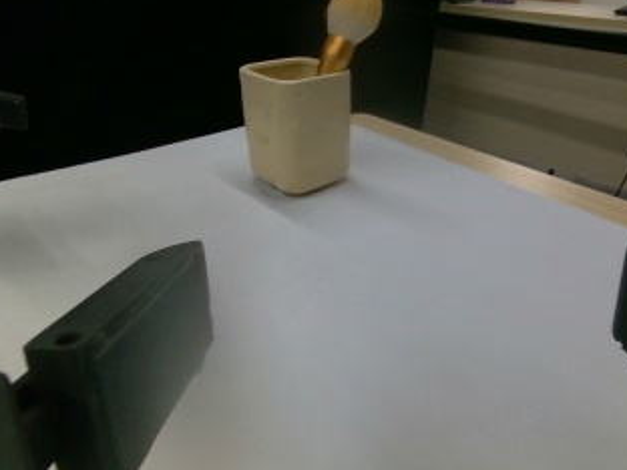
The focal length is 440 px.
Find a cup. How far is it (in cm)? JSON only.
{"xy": [294, 101], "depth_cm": 36.0}
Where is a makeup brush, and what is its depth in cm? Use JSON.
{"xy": [354, 11], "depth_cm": 36.1}
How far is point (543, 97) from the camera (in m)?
1.476
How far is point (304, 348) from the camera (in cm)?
25.2
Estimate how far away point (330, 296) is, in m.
0.291
